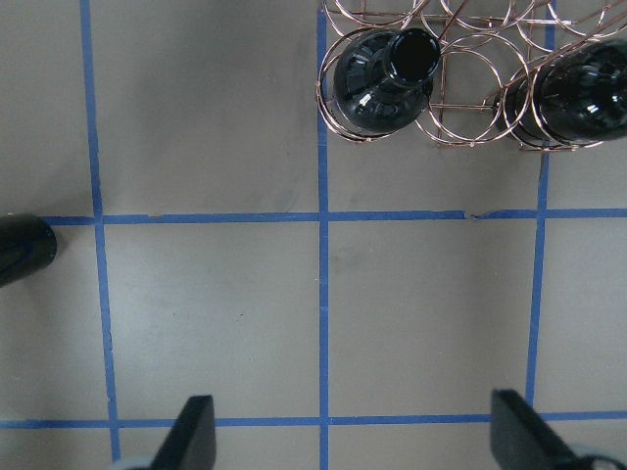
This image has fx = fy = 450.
What's the camera's distance to the point at [295, 258]? Report lengths in centimetres. -> 49.9 centimetres
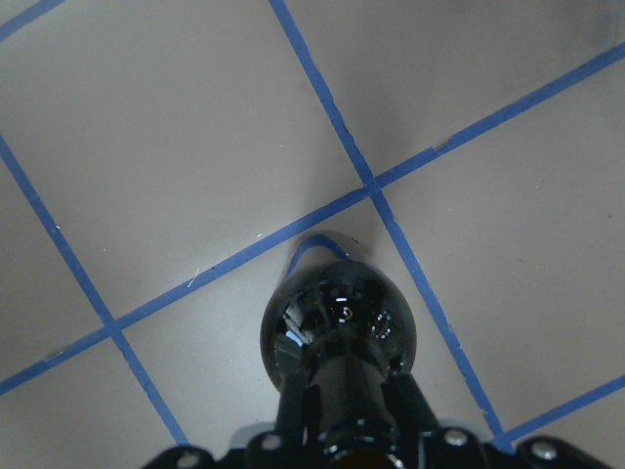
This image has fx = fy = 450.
What's the camera's distance to the point at [38, 252]? Report lengths in centimetres. -> 36.5 centimetres
